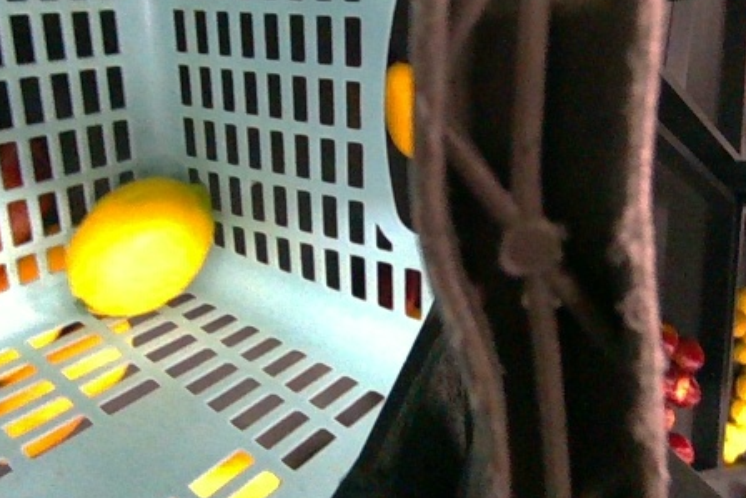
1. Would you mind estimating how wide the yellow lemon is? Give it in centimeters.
7.2 cm
